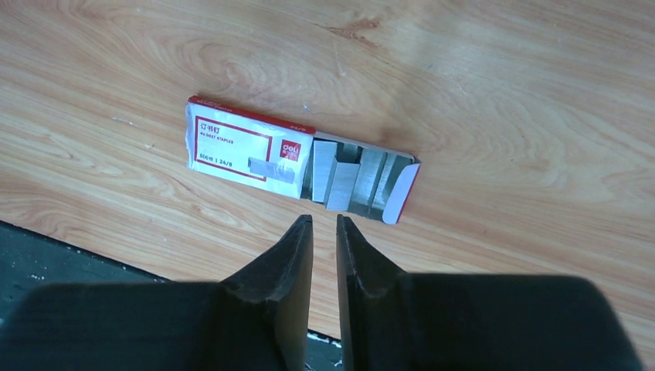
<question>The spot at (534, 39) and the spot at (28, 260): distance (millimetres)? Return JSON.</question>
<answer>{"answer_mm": 372}</answer>
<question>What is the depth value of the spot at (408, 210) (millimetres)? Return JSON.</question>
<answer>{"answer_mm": 188}</answer>
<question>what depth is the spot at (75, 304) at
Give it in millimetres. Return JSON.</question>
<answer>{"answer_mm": 33}</answer>
